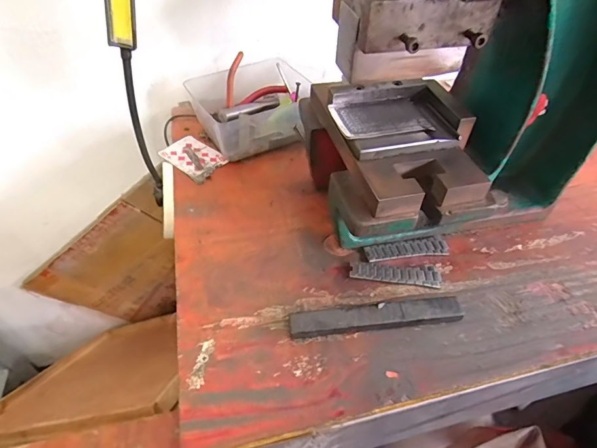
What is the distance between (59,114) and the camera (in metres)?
0.596

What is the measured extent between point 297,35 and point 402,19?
35.1 cm

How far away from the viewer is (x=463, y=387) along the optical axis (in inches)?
11.99

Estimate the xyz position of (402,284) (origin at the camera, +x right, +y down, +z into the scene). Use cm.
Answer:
(10.0, 5.8, 36.4)

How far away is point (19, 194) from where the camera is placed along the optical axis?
67.6 centimetres

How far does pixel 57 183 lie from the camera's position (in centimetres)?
67.7

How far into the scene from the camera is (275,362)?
0.311 metres

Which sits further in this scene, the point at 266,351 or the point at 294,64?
the point at 294,64

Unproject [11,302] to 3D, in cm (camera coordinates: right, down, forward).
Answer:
(-63.5, 17.3, 83.9)

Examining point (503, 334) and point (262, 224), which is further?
point (262, 224)

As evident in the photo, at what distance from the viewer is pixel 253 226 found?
1.376 feet

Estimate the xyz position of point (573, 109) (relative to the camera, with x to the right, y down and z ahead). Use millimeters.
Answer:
(333, -139, 459)

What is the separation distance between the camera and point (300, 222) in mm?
426

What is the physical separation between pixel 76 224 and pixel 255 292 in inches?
21.44

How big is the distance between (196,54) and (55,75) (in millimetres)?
206

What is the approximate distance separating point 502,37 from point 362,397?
0.322 metres

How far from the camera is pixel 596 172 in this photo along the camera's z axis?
1.625 ft

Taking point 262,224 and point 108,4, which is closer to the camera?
point 108,4

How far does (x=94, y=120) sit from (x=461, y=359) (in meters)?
0.605

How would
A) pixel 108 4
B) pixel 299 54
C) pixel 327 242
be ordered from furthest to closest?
pixel 299 54, pixel 327 242, pixel 108 4

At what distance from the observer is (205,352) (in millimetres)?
317

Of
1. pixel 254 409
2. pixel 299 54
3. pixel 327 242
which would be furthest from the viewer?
pixel 299 54

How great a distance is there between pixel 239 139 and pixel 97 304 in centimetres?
63.5
